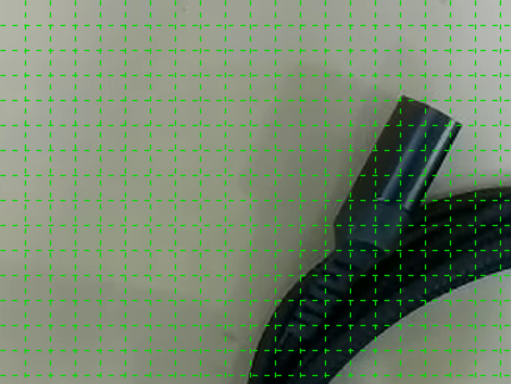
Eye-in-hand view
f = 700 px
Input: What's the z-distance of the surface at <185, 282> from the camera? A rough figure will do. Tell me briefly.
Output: Approximately 0.15 metres.
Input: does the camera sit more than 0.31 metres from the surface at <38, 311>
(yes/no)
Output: No.
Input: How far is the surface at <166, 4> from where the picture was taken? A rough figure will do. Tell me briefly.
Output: That's 0.15 metres.
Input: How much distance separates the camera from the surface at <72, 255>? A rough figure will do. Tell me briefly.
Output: Roughly 0.15 metres.
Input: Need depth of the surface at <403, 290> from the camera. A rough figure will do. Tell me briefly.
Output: Roughly 0.14 metres from the viewpoint.
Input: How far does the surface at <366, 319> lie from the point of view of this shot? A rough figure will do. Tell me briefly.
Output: The camera is 0.15 metres from the surface at <366, 319>.
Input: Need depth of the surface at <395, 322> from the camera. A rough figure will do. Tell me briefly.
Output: Roughly 0.16 metres.
